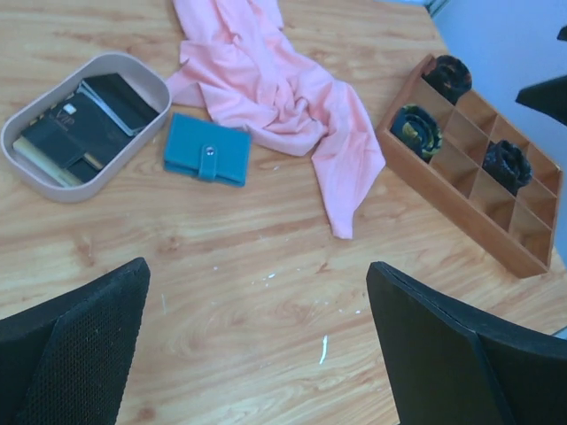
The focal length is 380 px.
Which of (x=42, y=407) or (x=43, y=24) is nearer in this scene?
(x=42, y=407)

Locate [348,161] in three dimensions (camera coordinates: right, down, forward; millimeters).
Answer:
(96, -76, 580)

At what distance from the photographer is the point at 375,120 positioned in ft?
2.155

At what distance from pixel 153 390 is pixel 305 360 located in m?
0.171

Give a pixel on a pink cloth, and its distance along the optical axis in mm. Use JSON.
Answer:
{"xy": [275, 97], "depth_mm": 544}

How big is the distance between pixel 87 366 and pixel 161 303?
318mm

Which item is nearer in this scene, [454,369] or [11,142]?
[454,369]

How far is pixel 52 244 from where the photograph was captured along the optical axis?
37.0 centimetres

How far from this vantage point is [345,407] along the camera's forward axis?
0.442 metres

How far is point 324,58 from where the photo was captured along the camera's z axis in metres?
0.661

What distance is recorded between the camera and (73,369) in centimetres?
8.6

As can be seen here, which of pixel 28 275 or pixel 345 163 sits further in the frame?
pixel 345 163

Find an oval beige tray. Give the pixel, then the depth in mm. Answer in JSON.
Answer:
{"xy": [23, 173], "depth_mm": 358}

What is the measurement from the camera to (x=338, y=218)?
0.528 m

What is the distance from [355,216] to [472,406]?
1.589 feet

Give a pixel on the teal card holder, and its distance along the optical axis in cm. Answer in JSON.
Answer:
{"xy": [206, 149], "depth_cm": 46.6}

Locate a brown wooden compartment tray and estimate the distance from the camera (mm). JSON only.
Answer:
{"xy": [488, 220], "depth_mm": 604}

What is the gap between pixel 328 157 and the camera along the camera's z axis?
55.7 cm

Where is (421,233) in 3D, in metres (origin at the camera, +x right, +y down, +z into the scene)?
(0.211, 0.032, 0.601)

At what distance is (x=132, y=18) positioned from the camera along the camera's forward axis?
0.519 meters

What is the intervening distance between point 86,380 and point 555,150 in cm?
90.6
